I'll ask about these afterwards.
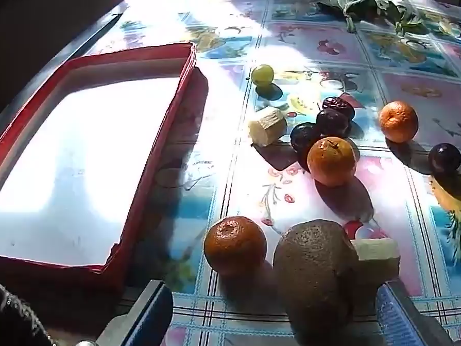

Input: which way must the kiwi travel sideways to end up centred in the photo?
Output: Left.
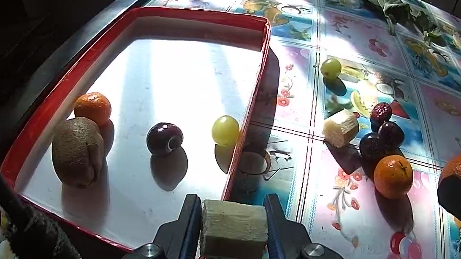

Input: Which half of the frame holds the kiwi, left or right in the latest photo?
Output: Left.
